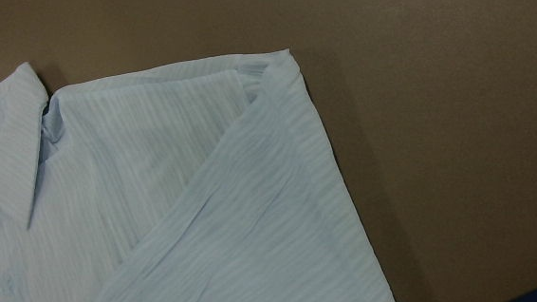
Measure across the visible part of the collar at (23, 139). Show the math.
Actual size ≈ 12.4 cm
Edge pixels: (23, 64), (23, 226)
Size in pixels = 226 - 64 = 162 px
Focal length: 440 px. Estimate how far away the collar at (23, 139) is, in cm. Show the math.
Depth = focal length * actual size / size in pixels = 440 * 12.4 / 162 = 33.7 cm
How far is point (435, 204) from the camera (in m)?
0.229
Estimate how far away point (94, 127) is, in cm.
31.4
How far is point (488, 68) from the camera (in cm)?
22.7
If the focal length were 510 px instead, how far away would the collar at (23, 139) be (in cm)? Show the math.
Depth = focal length * actual size / size in pixels = 510 * 12.4 / 162 = 39.0 cm
